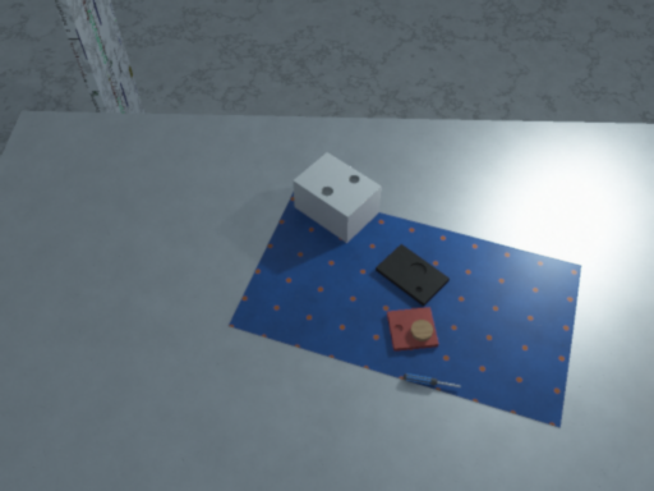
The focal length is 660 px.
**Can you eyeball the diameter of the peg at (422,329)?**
3 cm.

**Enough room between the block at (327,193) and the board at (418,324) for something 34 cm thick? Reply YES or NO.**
NO.

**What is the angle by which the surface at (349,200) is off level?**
0 degrees.

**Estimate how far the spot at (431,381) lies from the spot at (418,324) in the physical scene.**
10 cm.

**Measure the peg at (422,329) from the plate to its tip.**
1 cm.

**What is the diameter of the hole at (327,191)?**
2 cm.

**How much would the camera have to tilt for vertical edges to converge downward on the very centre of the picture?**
36 degrees.

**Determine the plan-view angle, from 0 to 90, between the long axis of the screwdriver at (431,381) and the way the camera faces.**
79 degrees.

